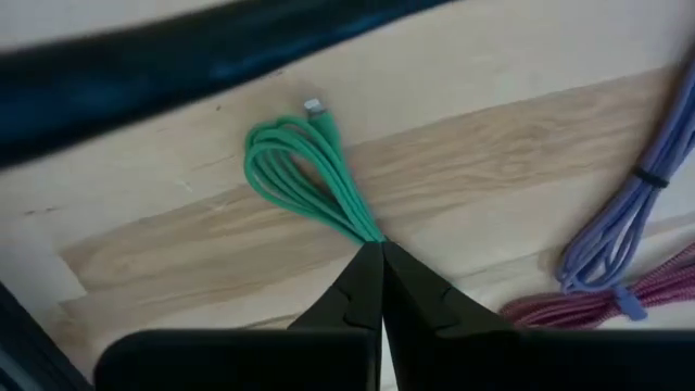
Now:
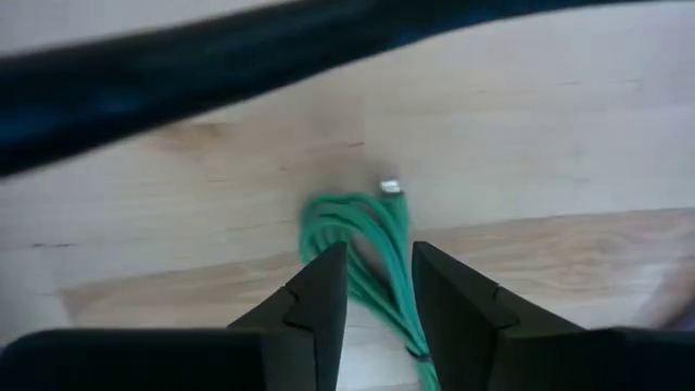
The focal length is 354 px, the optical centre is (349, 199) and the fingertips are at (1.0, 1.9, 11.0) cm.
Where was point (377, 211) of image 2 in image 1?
[306, 130]
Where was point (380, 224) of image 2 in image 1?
[310, 140]
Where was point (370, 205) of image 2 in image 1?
[299, 126]
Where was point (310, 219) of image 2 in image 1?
[249, 148]
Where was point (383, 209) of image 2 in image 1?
[312, 127]
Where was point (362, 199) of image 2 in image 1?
[290, 121]
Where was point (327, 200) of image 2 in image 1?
[262, 128]
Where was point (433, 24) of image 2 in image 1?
out of view
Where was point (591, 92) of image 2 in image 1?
out of view
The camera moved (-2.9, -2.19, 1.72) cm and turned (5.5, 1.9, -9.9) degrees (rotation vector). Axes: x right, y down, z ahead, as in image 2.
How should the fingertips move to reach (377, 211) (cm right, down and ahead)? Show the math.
Match in image 1: (306, 130)
Lens distortion: small
With the camera's turn undone = (306, 130) rotated by (-5.5, -1.9, 9.9) degrees = (304, 157)
Parallax in x = 304 − 377 = -73 px
Pixels from centre = 304 − 349 = -45 px
Depth = (focal length × move right − pixels from centre × move ahead) / parallax = (354 × (-2.9) − (-45) × 1.72) / (-73) = (-1026.6 − (-77.4)) / (-73) = -949.2 / (-73) = 13.0 cm
Right of the camera = (x − centre x) × depth / focal length = (377 − 349) × 13.0 / 354 = 1.0 cm
Down from the camera = (y − centre y) × depth / focal length = (211 − 199) × 13.0 / 354 = 0.4 cm
From the fingertips = (right, down, depth) − fingertips = (1.0, 0.4, 13.0) − (1.0, 1.9, 11.0) = (0.0, -1.5, 2.0) cm
Between the fingers? no
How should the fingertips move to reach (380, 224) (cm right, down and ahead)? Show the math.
Match in image 1: (310, 140)
Lens distortion: small
With the camera's turn undone = (310, 140) rotated by (-5.5, -1.9, 9.9) degrees = (306, 167)
Parallax in x = 306 − 380 = -74 px
Pixels from centre = 306 − 349 = -43 px
Depth = (focal length × move right − pixels from centre × move ahead) / parallax = (354 × (-2.9) − (-43) × 1.72) / (-74) = (-1026.6 − (-73.96)) / (-74) = -952.64 / (-74) = 12.9 cm
Right of the camera = (x − centre x) × depth / focal length = (380 − 349) × 12.9 / 354 = 1.1 cm
Down from the camera = (y − centre y) × depth / focal length = (224 − 199) × 12.9 / 354 = 0.9 cm
From the fingertips = (right, down, depth) − fingertips = (1.1, 0.9, 12.9) − (1.0, 1.9, 11.0) = (0.1, -1.0, 1.9) cm
Between the fingers? no
